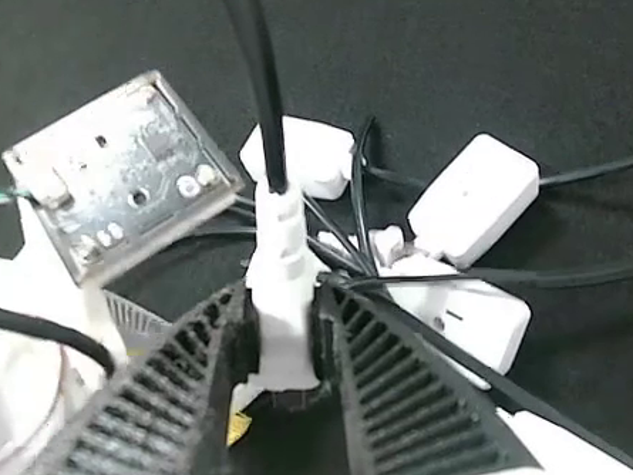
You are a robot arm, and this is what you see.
Compute the depth of pixel (67, 239) in camera coordinates. Answer in cm. Format: JSON
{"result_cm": 16.1}
Depth estimate for pixel (182, 223), please. Answer in cm. Format: JSON
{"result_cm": 15.9}
How far would I have to move to get from the held plug near (278, 283) to pixel (256, 364) in a straight line, in cm? Format: JSON
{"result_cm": 2.0}
Does the held plug near (278, 283) appear closer to the camera than pixel (468, 165) in this picture? Format: JSON
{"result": true}
depth from camera for pixel (403, 398)
Answer in cm. Format: JSON
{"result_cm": 9.9}
